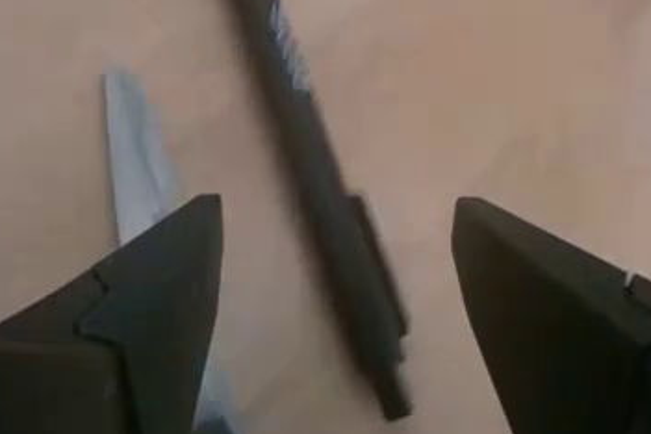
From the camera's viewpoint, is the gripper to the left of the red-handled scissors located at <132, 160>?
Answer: no
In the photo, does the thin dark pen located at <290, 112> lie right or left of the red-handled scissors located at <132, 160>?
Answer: right
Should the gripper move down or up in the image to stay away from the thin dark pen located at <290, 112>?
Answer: down
